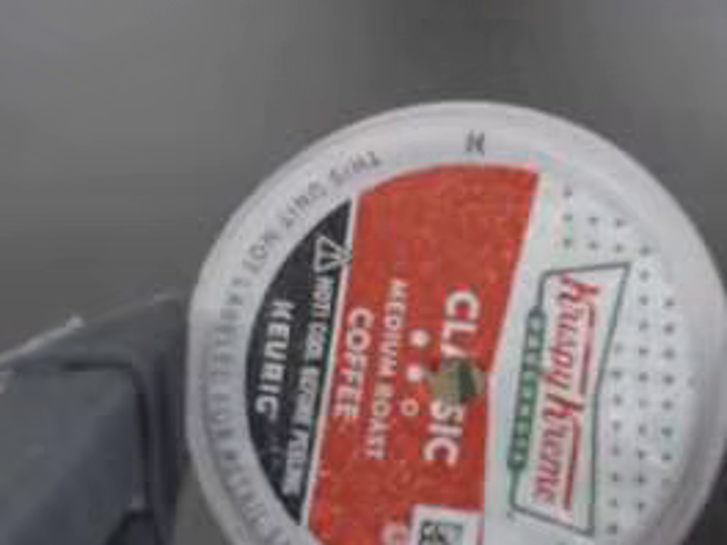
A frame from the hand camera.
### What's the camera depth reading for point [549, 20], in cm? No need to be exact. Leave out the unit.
45

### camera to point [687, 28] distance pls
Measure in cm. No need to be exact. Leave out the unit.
44

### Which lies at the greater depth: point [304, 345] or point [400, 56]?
point [400, 56]

